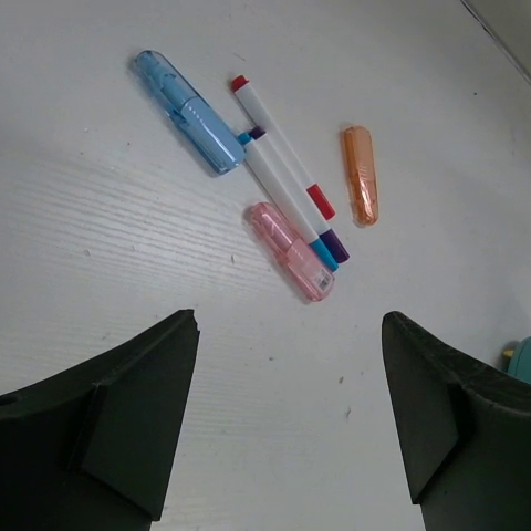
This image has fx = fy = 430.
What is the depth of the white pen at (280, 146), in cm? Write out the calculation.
True size ≈ 12.0 cm
Edges: (236, 79), (328, 218)
Size in pixels = √((328 - 236)² + (218 - 79)²) = 167 px
Distance from the camera = focal length × true size / size in pixels = 430 × 12.0 / 167 = 30.9 cm
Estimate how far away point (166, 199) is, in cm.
26.2
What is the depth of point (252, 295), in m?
0.295
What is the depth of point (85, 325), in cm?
22.5
